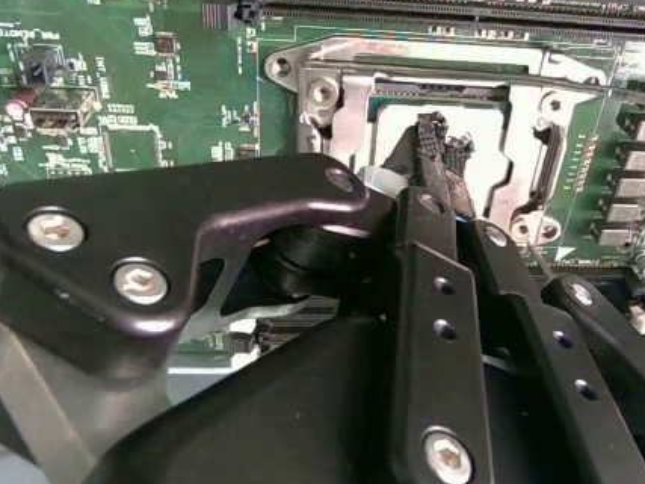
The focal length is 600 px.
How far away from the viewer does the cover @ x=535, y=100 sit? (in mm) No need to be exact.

169

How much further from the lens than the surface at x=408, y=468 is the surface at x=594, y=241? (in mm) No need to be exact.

146

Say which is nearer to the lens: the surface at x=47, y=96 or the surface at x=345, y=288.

surface at x=345, y=288

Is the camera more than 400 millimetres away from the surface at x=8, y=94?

No.

